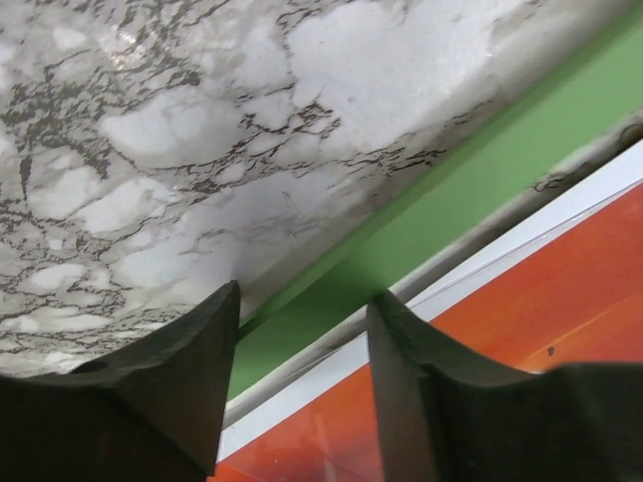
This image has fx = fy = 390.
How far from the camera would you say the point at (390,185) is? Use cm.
13.2 cm

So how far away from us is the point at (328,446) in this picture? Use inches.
8.4 in

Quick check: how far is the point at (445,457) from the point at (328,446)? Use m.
0.164 m

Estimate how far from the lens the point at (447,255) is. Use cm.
15.1 cm

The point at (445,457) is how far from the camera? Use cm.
6.7 cm

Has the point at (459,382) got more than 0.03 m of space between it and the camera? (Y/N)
Y

